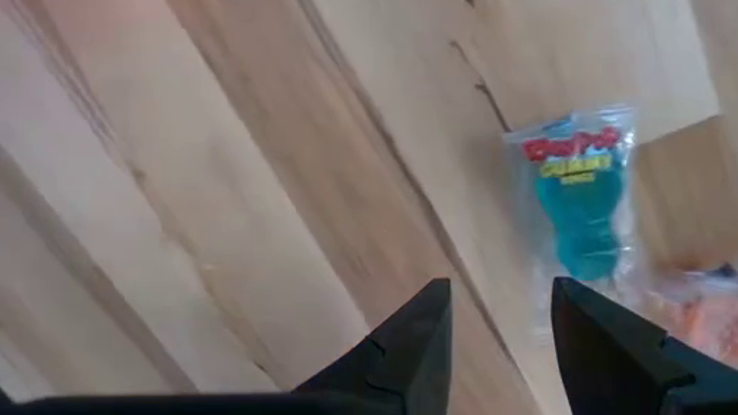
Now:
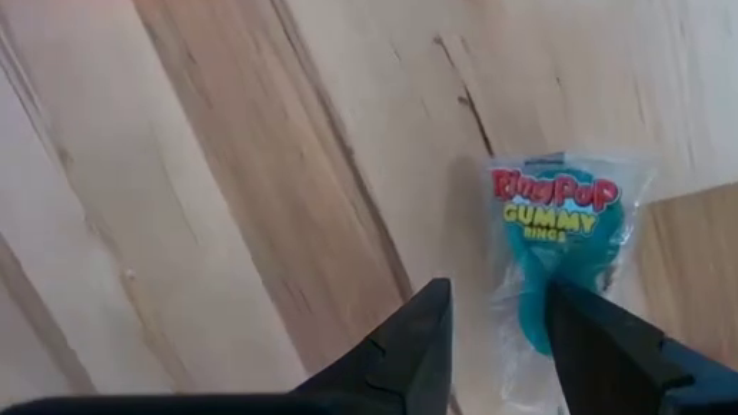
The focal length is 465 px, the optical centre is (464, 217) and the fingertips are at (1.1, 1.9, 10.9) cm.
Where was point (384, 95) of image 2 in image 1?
[412, 89]
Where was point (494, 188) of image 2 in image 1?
[527, 154]
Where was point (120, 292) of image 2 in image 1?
[200, 286]
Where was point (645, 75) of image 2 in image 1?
[620, 51]
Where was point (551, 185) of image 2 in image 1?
[572, 140]
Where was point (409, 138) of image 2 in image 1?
[437, 121]
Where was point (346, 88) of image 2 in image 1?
[380, 85]
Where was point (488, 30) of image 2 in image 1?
[493, 31]
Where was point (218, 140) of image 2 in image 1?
[274, 142]
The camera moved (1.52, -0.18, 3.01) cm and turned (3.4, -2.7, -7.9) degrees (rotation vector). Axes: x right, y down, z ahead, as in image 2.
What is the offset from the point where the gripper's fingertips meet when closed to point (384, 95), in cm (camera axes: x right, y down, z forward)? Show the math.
Match in image 1: (412, 89)
Lens distortion: small
With the camera's turn undone = (412, 89) rotated by (-3.4, 2.7, 7.9) degrees = (450, 114)
Shift in x = 450 - 384 = 66 px
Pixels from centre = 450 - 464 = -14 px
Depth = (focal length * move right - pixels from centre * move ahead) / shift = (465 * 1.52 - (-14) * 3.01) / 66 = (706.8 - (-42.14)) / 66 = 748.94 / 66 = 11.3 cm
Right of the camera = (x - centre x) * depth / focal length = (384 - 464) * 11.3 / 465 = -1.9 cm
Down from the camera = (y - centre y) * depth / focal length = (95 - 217) * 11.3 / 465 = -3.0 cm
Offset = (right, down, depth) - fingertips = (-1.9, -3.0, 11.3) - (1.1, 1.9, 10.9) = (-3.0, -4.9, 0.4) cm
Is that point where the fingertips would close? no
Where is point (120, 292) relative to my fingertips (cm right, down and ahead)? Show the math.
Match in image 1: (200, 286)
Lens distortion: small
With the camera's turn undone = (200, 286) rotated by (-3.4, 2.7, 7.9) degrees = (218, 277)
Shift in x = 218 - 120 = 98 px
Pixels from centre = 218 - 464 = -246 px
Depth = (focal length * move right - pixels from centre * move ahead) / shift = (465 * 1.52 - (-246) * 3.01) / 98 = (706.8 - (-740.46)) / 98 = 1447.26 / 98 = 14.8 cm
Right of the camera ~ -11.1 cm
Down from the camera ~ 2.4 cm
Offset = (right, down, depth) - fingertips = (-11.1, 2.4, 14.8) - (1.1, 1.9, 10.9) = (-12.2, 0.5, 3.9) cm
Is that point where the fingertips would close? no
